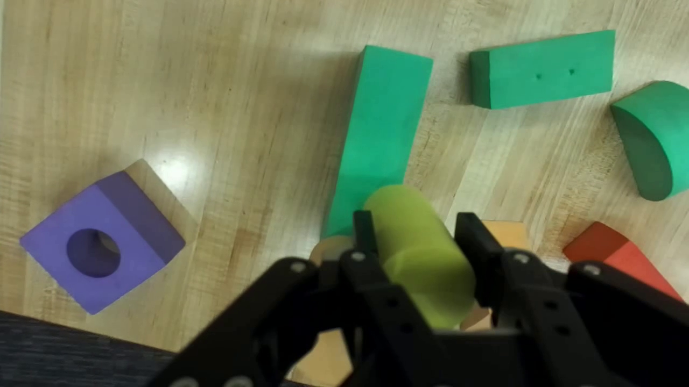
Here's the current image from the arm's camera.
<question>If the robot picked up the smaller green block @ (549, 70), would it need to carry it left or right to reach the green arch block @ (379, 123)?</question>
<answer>left</answer>
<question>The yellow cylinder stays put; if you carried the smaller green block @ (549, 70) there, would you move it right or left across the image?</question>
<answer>left</answer>
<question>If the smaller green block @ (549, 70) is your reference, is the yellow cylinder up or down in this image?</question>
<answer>down</answer>
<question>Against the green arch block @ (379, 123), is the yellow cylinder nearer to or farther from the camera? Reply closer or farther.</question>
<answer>closer</answer>
